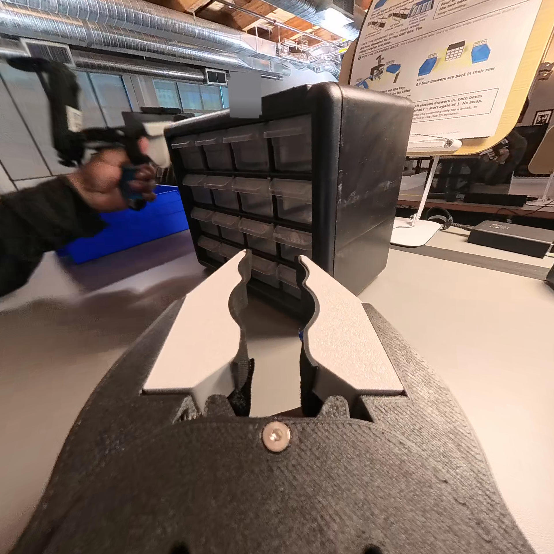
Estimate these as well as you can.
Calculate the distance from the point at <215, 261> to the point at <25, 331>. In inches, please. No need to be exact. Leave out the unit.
10
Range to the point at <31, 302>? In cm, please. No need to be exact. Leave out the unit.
35
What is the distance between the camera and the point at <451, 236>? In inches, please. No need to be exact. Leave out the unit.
18
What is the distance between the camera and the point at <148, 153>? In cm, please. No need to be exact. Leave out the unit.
38
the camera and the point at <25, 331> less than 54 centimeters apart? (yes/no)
Yes
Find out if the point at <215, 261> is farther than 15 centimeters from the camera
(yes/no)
Yes
